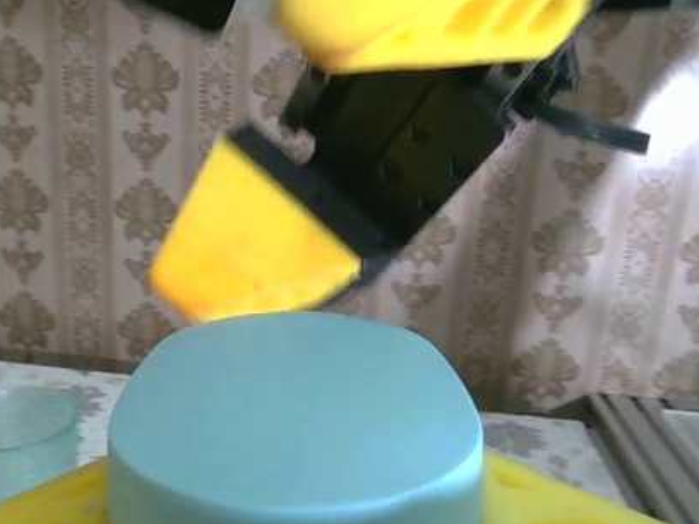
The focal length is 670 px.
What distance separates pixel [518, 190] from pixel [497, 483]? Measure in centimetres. 60.2 cm
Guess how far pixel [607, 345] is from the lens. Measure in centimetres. 70.0 cm
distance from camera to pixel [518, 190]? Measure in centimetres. 65.5 cm
